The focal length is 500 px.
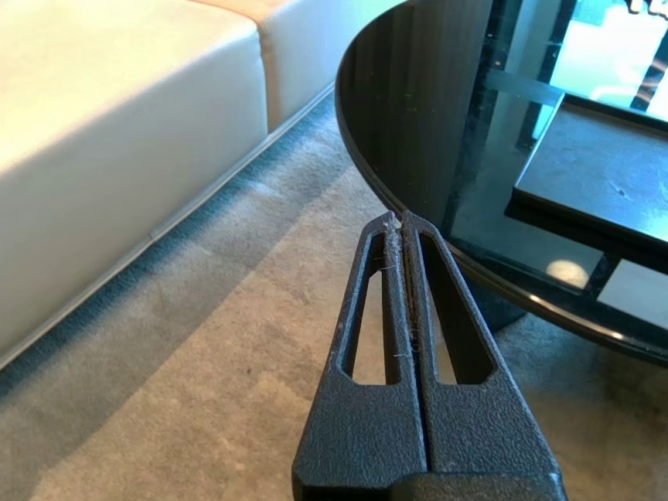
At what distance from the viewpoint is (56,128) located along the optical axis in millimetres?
702

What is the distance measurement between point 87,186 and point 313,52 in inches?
25.09

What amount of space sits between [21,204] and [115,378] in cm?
35.9

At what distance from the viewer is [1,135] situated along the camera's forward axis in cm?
68.0

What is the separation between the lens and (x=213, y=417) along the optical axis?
848mm

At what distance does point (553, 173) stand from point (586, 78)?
0.908ft

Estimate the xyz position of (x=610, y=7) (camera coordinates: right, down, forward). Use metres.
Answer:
(0.531, -0.467, 0.945)

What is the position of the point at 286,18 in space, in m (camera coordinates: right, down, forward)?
(-0.096, -0.474, 1.042)

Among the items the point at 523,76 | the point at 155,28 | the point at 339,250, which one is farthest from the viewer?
the point at 339,250

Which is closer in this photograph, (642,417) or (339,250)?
(642,417)

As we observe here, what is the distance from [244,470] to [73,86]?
638 millimetres

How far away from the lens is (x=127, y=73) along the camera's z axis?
0.797m

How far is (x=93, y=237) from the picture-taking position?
824 millimetres

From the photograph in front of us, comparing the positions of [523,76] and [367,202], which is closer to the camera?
[523,76]

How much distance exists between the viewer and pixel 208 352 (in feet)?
3.073

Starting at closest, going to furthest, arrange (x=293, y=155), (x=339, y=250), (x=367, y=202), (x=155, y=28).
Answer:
(x=155, y=28) < (x=339, y=250) < (x=367, y=202) < (x=293, y=155)

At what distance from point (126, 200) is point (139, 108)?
155mm

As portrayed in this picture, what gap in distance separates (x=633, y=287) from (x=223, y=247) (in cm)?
84.2

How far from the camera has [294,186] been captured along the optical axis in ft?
4.148

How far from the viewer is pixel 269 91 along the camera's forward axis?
110.6 centimetres

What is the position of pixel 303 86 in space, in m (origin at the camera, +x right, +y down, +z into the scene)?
(-0.072, -0.389, 1.210)

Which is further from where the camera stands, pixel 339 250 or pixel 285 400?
pixel 339 250

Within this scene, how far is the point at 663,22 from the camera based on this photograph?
904 mm
